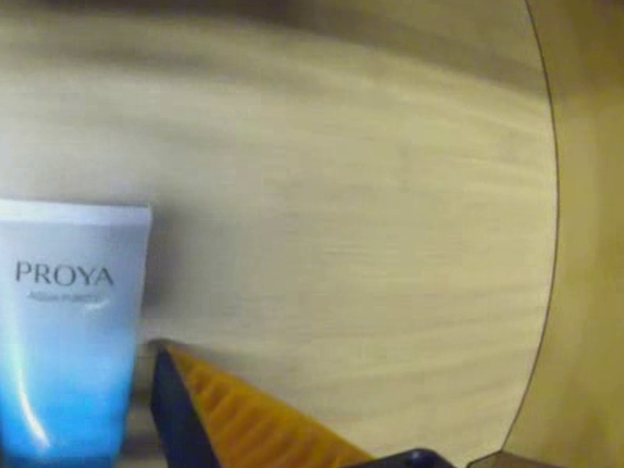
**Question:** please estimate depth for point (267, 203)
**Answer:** 0.160 meters

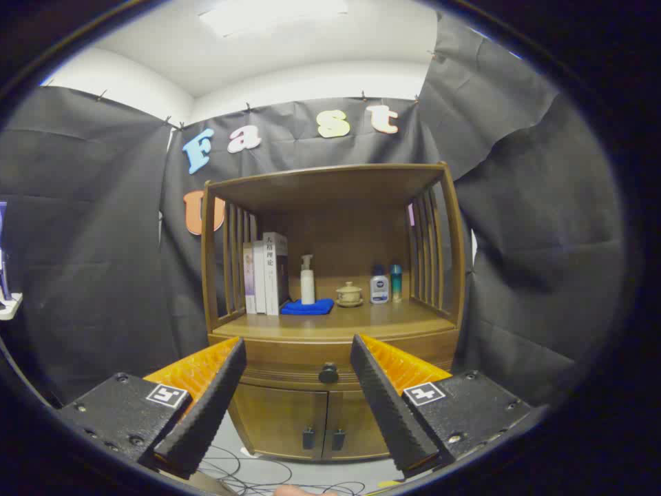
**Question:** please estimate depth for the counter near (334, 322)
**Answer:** 0.516 meters

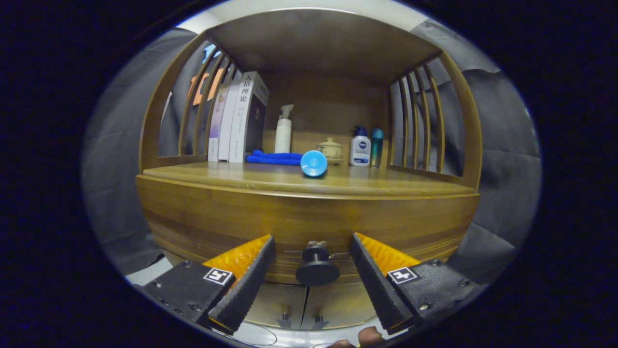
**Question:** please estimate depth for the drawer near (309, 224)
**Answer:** 0.130 meters

